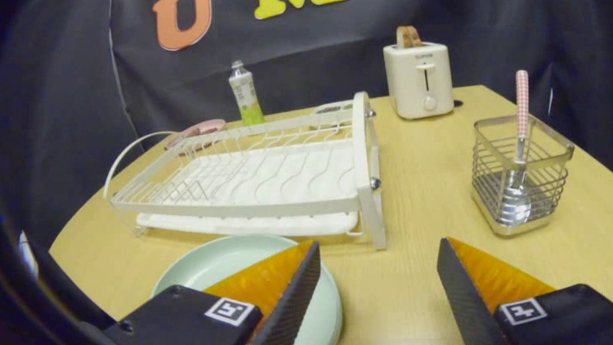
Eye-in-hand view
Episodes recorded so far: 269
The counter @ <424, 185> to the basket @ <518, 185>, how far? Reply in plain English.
About 0.150 metres.

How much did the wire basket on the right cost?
I can't tell the basket's price from the photo.

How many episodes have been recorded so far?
So far, 269 episodes have been recorded.

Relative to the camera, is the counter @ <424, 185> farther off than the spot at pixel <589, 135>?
no

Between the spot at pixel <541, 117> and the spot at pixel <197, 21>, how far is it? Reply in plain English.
Roughly 1.376 metres in a straight line.

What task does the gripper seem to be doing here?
Putting a plate in a dish rack

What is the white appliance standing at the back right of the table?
A toaster

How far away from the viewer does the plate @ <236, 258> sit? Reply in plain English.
The plate @ <236, 258> sits about 0.269 metres away.

